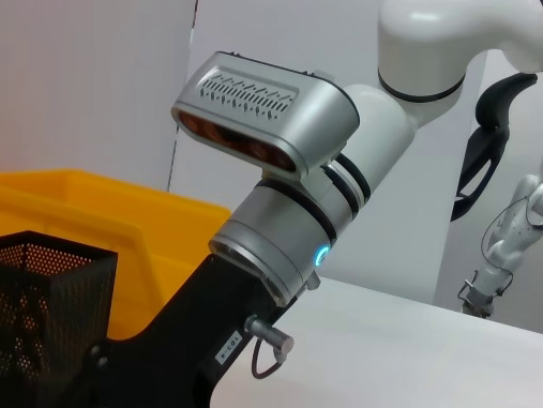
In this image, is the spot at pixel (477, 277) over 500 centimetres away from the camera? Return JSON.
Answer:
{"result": false}
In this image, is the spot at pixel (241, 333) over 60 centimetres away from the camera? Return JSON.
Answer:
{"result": false}
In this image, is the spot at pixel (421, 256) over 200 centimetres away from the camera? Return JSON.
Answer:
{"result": false}
